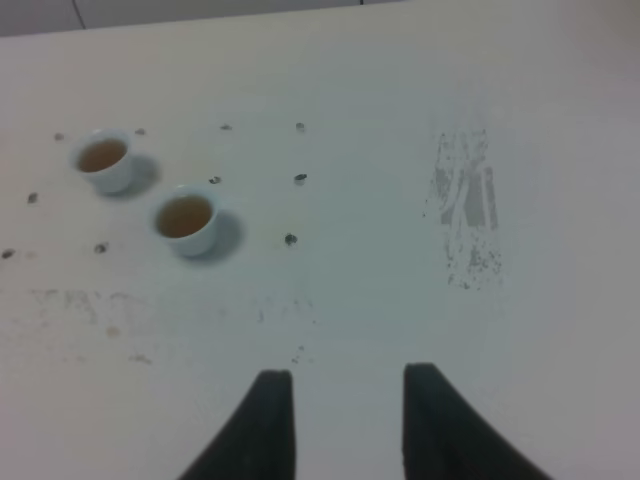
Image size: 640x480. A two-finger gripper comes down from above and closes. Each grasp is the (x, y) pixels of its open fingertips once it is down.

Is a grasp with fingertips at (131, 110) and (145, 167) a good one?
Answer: No

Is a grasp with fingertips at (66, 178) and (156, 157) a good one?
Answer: Yes

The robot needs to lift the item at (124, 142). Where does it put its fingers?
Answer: [[84, 210], [134, 139]]

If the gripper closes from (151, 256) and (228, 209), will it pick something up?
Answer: Yes

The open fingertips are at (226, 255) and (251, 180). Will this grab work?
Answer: No

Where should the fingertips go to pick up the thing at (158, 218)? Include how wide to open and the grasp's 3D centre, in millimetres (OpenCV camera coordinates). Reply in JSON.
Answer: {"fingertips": [[144, 253], [237, 213]], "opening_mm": 78, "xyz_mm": [-99, -8, 472]}

